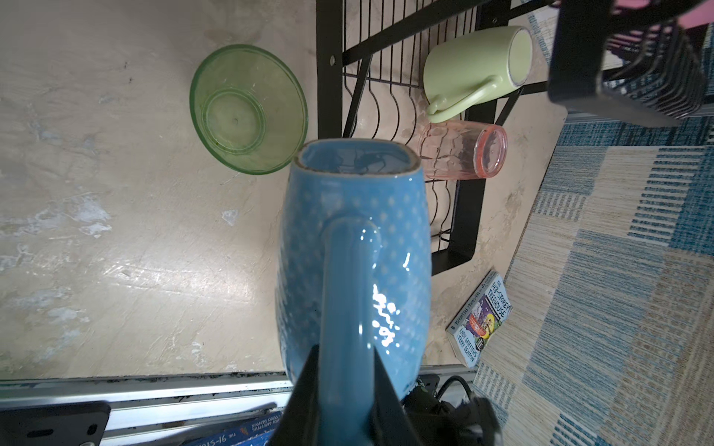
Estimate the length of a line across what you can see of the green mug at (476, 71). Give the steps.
Actual span ≈ 8.2 cm
Opposite edges: (461, 36), (489, 100)
Span in pixels = √((489 − 461)² + (100 − 36)²) = 70 px
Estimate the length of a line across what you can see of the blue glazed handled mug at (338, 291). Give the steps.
Actual span ≈ 5.8 cm
Opposite edges: (276, 290), (430, 293)
Span in pixels = √((430 − 276)² + (293 − 290)²) = 154 px
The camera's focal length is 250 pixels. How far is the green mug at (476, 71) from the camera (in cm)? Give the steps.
Depth = focal length × actual span ÷ span in pixels = 250 × 8.2 ÷ 70 = 29.3 cm
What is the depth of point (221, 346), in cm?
29.7
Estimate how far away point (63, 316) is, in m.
0.215
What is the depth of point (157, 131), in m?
0.224
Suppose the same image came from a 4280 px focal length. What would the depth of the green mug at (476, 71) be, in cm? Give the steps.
Depth = focal length × actual span ÷ span in pixels = 4280 × 8.2 ÷ 70 = 501.4 cm
